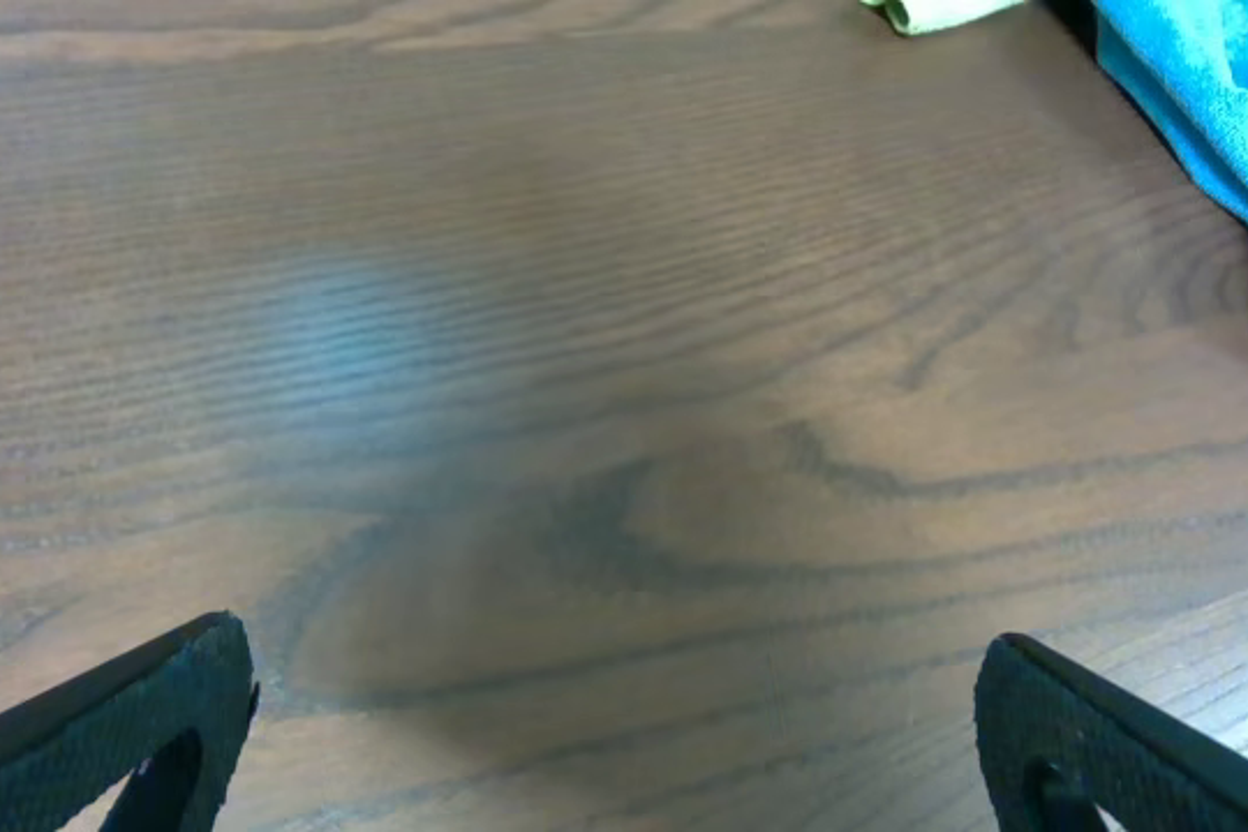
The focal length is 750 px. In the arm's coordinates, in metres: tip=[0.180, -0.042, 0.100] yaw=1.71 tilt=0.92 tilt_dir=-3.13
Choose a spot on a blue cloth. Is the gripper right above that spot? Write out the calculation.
Blue cloth: at (1235, 72)
Going straight down, the gripper lands at: (541, 743)
Error right in the image ≈ 0.289 m
Error up in the image ≈ 0.274 m
Image right, in the arm's axes = (cos(yaw), sin(yaw)) = (cos(1.71), sin(1.71)) = (-0.139, 0.990)
Image up, in the arm's axes = (-sin(yaw), cos(yaw)) = (-0.990, -0.139)
Move = error right × image right + error up × image up = 0.289 × (-0.139, 0.990) + 0.274 × (-0.990, -0.139) = (-0.311, 0.248) m
New position = tip + move = (0.180, -0.042) + (-0.311, 0.248) = (-0.131, 0.206) m
Length of the move = √((-0.311)² + 0.248²) = 0.398 m
Lined up (within 0.02 m)? 0.398 ≥ 0.02, so no
